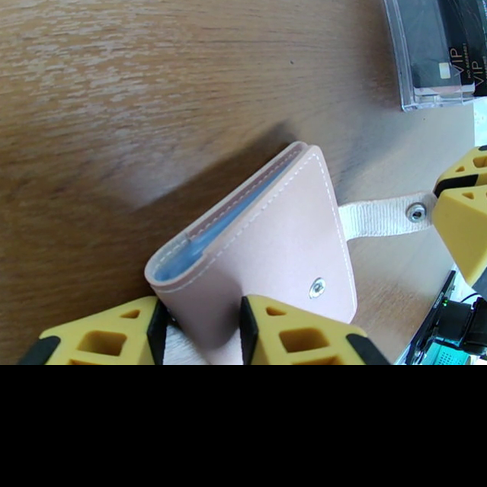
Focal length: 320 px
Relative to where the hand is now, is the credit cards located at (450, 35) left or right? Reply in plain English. My answer: right.
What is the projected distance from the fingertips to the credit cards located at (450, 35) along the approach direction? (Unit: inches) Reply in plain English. The credit cards located at (450, 35) is 4.3 inches ahead.
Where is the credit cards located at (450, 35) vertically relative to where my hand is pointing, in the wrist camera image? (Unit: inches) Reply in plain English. Nudge it 3.1 inches up.
